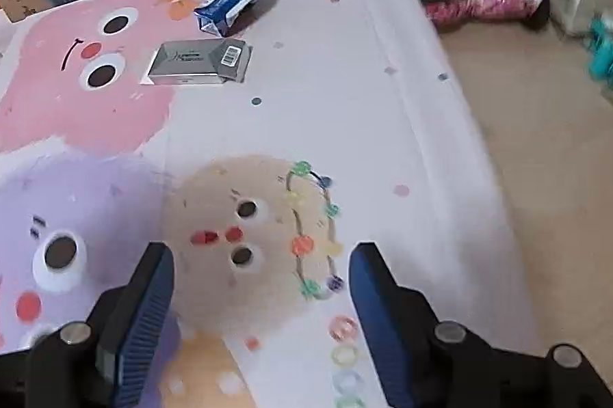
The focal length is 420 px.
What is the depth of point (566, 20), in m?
1.21
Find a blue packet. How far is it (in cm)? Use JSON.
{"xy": [230, 2], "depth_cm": 48.7}
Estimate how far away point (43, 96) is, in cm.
51.1
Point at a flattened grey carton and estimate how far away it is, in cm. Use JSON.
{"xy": [200, 62], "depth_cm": 45.5}
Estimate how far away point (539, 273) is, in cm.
83.1
